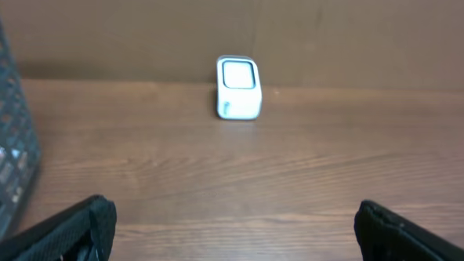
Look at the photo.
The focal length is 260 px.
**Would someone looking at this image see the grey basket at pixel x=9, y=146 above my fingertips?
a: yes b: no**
a

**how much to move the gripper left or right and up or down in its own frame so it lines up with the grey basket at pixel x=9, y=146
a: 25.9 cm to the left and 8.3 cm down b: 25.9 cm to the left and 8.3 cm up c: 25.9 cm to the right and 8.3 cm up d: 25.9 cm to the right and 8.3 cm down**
a

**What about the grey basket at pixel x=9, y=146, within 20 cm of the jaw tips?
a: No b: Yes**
a

